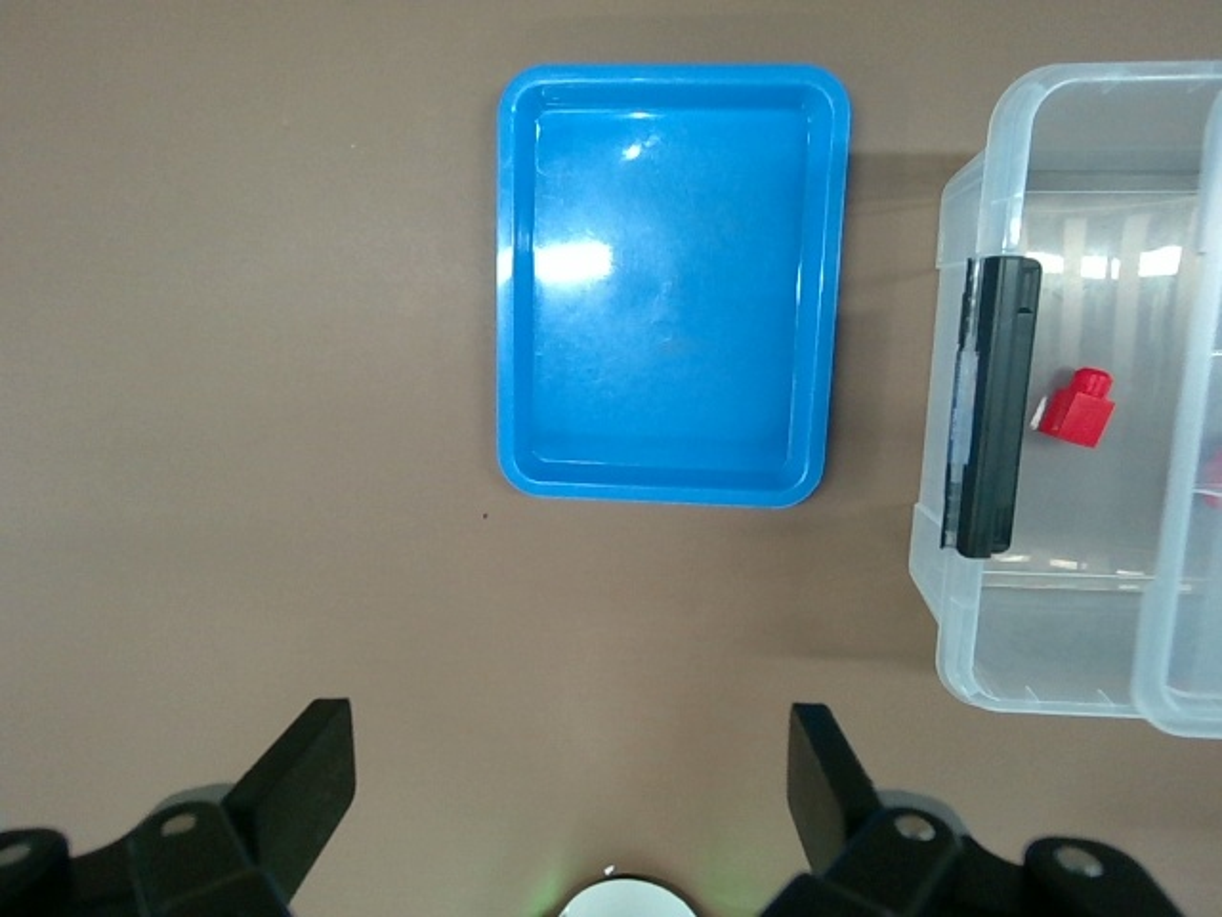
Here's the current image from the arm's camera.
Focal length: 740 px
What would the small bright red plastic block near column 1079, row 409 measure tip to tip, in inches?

2.3

